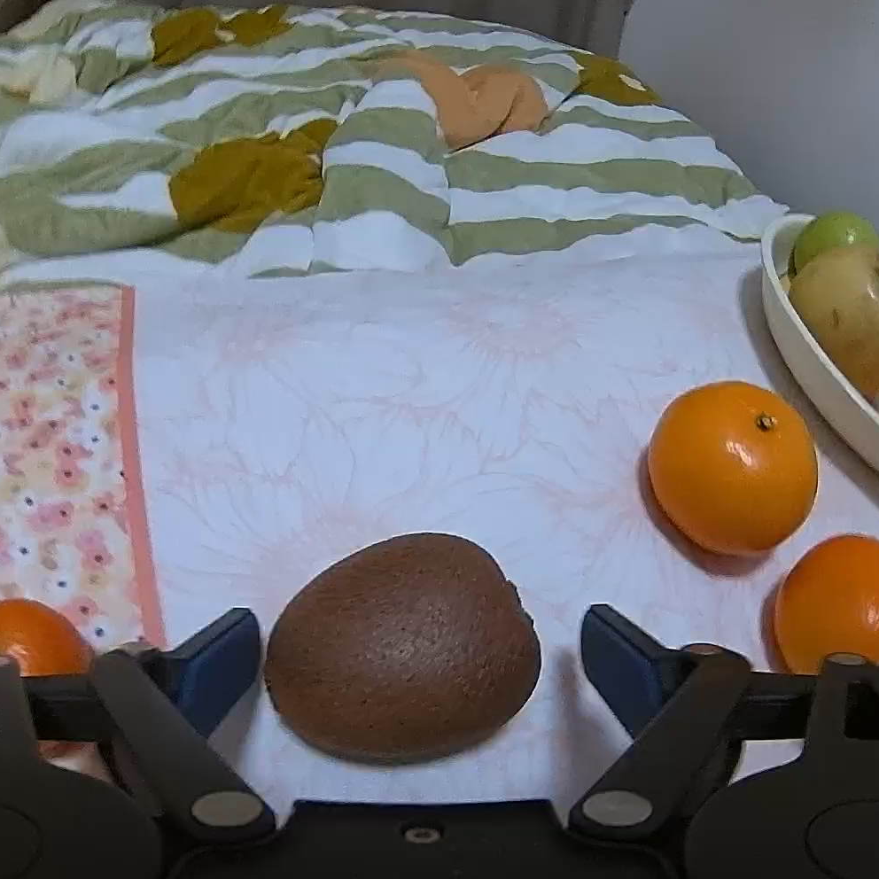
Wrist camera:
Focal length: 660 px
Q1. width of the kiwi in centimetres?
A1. That'd be about 6.1 centimetres.

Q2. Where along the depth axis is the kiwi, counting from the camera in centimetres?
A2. Looks like 13.7 centimetres.

